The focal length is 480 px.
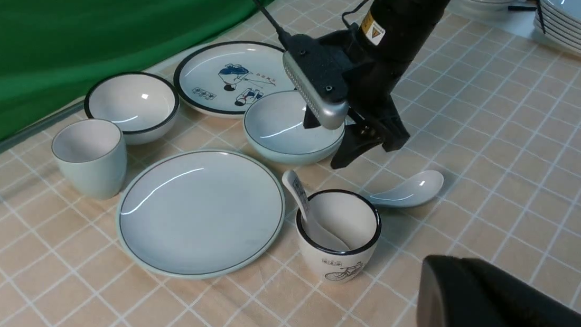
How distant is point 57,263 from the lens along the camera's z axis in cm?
48.1

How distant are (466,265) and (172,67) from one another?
2.279 feet

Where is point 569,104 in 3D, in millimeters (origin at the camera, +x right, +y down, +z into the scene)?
(401, -85, 701)

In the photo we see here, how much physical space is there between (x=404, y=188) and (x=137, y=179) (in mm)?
308

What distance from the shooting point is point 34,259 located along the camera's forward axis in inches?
19.05

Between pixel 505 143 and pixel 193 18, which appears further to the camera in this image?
pixel 193 18

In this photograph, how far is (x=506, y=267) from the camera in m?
0.499

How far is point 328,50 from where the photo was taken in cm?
43.2

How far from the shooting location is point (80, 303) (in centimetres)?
45.1

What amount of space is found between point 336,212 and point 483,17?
605 mm

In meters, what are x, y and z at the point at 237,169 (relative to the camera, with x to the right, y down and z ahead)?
(-0.063, 0.008, 0.567)

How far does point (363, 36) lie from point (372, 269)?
0.755 ft

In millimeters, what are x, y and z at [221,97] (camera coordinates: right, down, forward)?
(-99, -95, 683)

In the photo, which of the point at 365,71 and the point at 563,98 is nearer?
the point at 365,71

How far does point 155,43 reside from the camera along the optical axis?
2.435ft

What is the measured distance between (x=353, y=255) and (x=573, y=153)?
0.388 meters

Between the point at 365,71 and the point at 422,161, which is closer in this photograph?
the point at 365,71

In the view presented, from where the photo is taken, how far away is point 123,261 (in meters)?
0.486

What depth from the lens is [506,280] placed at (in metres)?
0.102

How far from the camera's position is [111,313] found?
0.445m

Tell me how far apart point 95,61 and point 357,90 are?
16.54 inches

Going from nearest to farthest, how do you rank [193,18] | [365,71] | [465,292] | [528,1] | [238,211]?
[465,292] < [365,71] < [238,211] < [193,18] < [528,1]

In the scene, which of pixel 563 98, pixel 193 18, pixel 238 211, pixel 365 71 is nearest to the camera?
pixel 365 71
